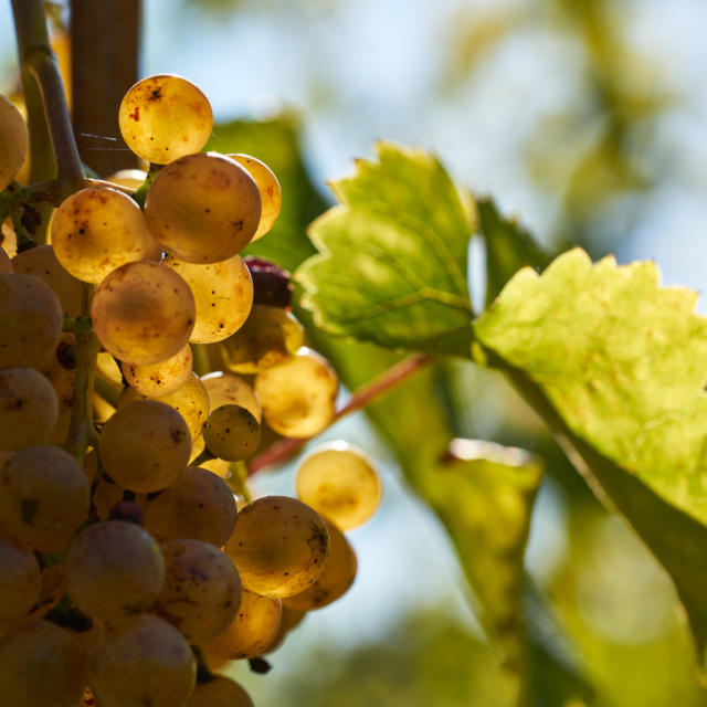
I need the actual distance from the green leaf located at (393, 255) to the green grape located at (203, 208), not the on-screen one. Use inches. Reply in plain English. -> 3.1 in
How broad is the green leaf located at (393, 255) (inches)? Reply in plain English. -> roughly 1.3 in
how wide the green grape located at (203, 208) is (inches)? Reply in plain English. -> Maybe 0.5 in.
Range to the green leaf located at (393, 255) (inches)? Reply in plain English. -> 9.6 in, roughly.
